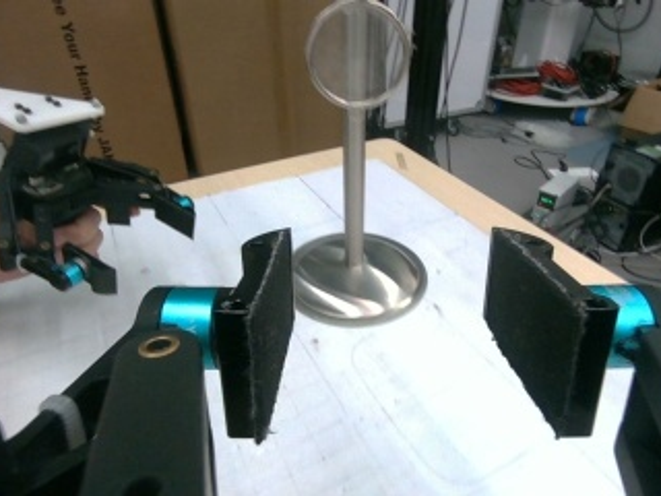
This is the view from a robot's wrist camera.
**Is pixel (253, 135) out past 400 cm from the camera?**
no

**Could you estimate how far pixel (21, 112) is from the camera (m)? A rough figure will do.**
The camera is 0.30 m from pixel (21, 112).

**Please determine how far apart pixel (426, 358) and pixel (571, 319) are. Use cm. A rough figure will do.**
They're about 31 cm apart.

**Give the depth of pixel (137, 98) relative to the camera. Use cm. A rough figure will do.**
Looks like 177 cm.

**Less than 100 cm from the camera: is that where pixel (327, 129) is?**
no

